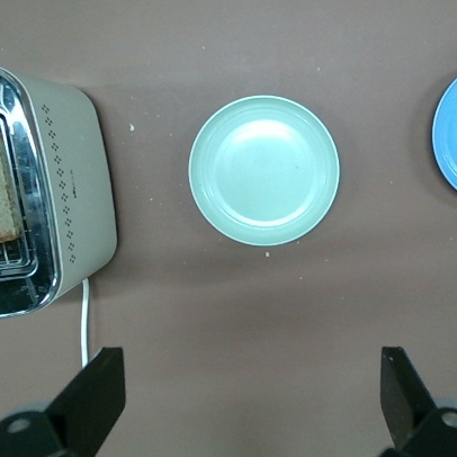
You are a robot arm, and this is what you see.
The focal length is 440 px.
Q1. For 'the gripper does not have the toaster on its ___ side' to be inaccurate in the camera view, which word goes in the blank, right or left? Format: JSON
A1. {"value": "left"}

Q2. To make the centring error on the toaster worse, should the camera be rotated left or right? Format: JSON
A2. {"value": "right"}

